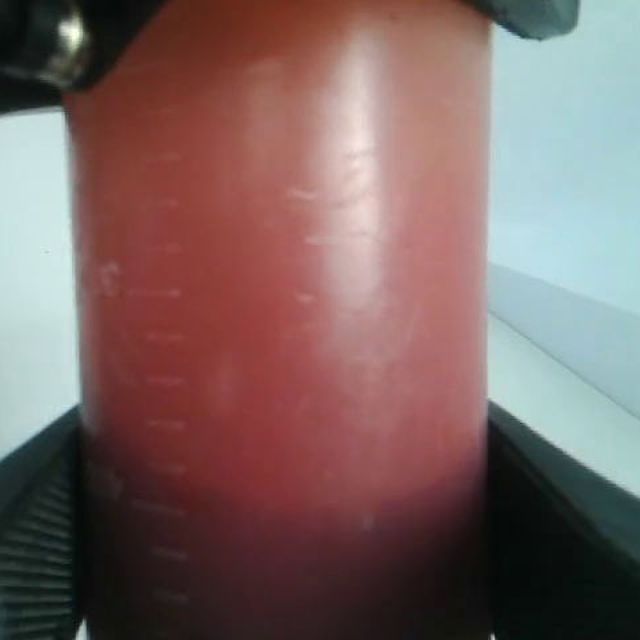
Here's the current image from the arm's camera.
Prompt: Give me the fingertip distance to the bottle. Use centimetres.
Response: approx. 5.1 cm

